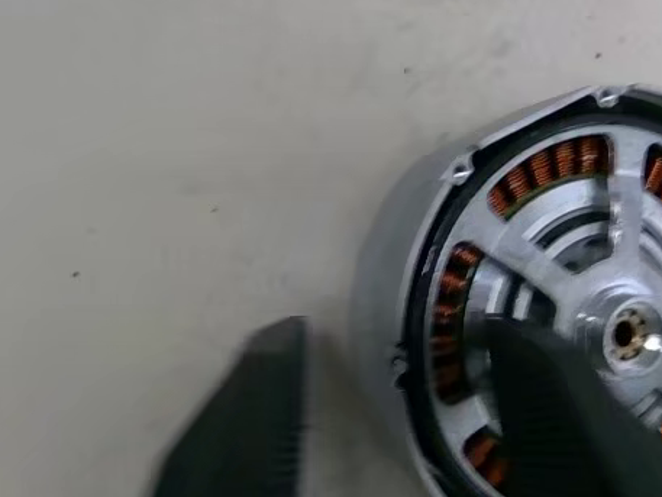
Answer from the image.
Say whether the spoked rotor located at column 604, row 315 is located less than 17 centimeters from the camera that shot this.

yes

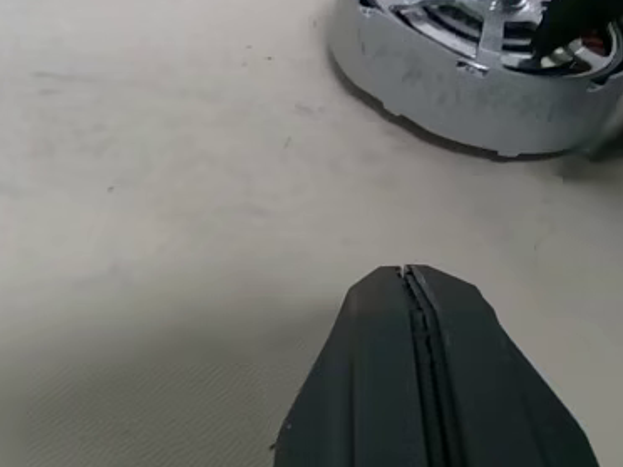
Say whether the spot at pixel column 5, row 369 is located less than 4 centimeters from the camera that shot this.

no

